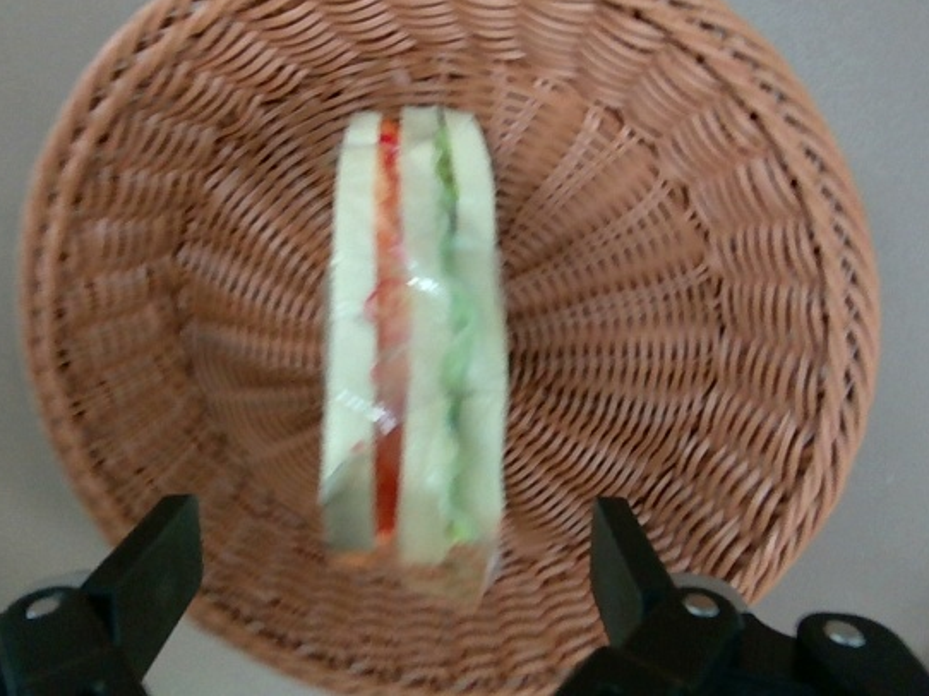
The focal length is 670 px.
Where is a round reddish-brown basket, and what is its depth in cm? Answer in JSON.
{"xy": [691, 276], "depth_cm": 25.0}
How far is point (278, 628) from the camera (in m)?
0.275
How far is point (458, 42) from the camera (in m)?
0.230
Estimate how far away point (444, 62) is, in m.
0.237
